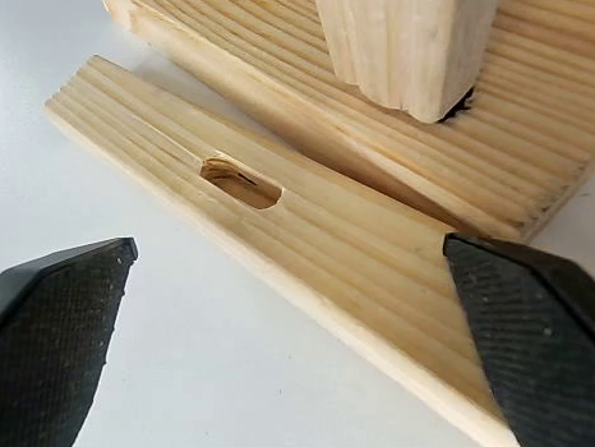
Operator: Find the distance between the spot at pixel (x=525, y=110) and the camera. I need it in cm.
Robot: 11.0
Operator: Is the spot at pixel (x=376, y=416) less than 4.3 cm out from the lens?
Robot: no
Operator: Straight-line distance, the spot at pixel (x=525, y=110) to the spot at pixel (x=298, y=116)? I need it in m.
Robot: 0.067
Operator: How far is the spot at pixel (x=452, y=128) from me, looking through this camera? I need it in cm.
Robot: 11.2
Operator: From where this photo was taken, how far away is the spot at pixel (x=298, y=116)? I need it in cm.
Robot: 13.5
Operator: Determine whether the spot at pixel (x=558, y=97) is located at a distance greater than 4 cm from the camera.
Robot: yes
